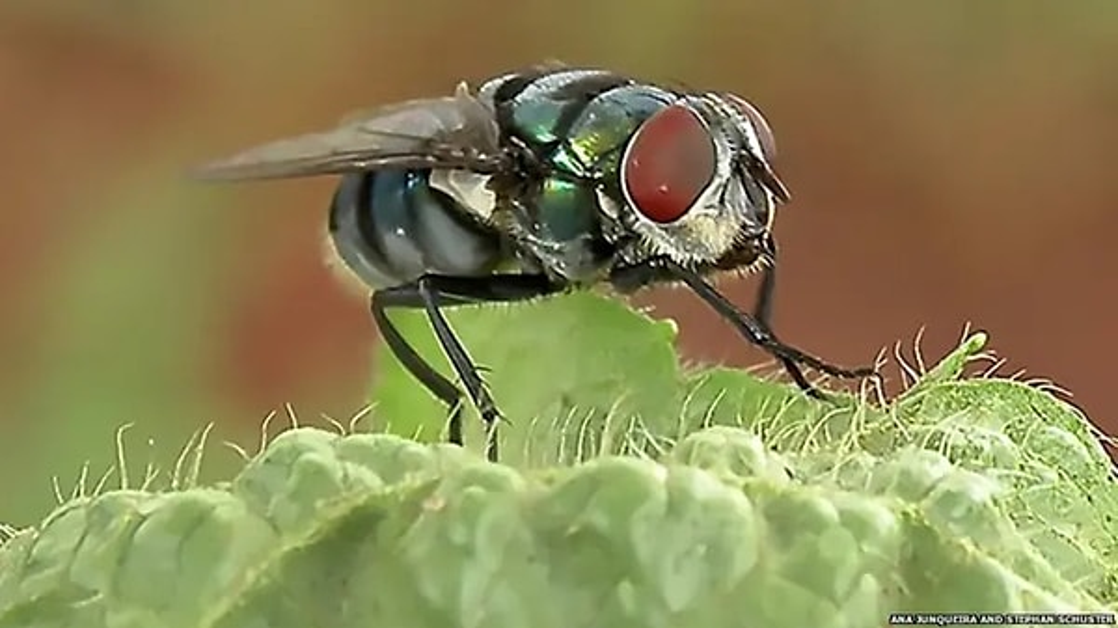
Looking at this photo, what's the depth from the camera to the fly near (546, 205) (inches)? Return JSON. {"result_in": 2.5}
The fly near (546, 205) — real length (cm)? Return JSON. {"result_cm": 1.0}
